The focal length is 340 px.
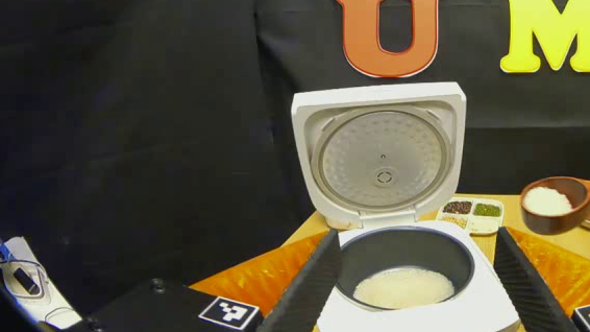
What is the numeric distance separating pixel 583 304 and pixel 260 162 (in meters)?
0.94

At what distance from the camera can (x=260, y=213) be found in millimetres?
1006

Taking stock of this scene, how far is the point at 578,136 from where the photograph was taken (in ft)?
2.07

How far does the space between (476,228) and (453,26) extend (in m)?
0.57

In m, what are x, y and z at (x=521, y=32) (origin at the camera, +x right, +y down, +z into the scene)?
(0.547, -0.366, 0.616)

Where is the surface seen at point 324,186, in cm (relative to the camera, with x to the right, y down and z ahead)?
(3.9, 3.1, 45.6)

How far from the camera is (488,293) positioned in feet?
0.96

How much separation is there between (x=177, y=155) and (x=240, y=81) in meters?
0.28

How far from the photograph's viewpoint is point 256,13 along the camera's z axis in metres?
0.87

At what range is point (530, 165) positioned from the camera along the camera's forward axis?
733 millimetres

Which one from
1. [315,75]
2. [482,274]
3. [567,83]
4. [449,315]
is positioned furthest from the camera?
[315,75]

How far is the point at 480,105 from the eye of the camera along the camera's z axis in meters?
0.75

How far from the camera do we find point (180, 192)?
816 millimetres

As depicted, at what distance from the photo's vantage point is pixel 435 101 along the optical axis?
367 mm

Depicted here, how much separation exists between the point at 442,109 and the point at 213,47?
632 mm

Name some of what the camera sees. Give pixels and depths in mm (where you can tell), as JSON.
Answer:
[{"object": "rice cooker", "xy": [417, 326], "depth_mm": 273}, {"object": "wooden spoon", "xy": [558, 203]}]

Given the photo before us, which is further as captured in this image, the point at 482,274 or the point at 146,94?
the point at 146,94

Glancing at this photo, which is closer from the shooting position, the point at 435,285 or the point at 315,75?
the point at 435,285
